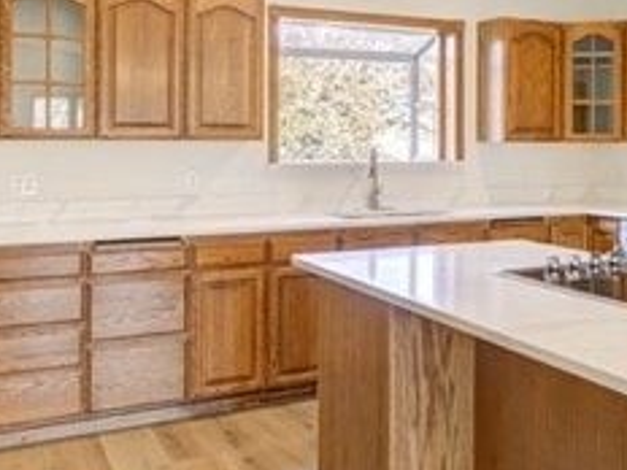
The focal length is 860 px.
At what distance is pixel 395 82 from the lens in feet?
17.8

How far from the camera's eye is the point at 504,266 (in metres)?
2.84

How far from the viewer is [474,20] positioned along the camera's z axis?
5.38 metres

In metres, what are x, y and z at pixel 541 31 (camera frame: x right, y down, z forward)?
(1.46, -1.30, 5.24)

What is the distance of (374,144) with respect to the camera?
5.35m

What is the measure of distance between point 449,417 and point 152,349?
6.12ft

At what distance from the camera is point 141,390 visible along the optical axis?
4.21 meters

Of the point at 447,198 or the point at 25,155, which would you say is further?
the point at 447,198

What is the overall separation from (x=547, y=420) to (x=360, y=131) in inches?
124

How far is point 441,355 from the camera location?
270 cm

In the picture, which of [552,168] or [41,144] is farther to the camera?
[552,168]

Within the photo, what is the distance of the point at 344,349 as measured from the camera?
9.77 feet

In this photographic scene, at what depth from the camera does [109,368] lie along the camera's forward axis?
13.6ft

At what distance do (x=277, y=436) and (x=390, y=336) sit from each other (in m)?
1.54

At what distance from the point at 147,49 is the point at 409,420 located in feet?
8.46

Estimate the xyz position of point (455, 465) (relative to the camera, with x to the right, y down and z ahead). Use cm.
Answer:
(46, 72, 277)

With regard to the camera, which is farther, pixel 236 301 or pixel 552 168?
pixel 552 168

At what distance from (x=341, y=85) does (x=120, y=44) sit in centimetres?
141

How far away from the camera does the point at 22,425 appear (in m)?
4.05

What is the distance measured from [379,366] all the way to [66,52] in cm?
254

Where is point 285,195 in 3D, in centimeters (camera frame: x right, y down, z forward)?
(-14, -24, 504)
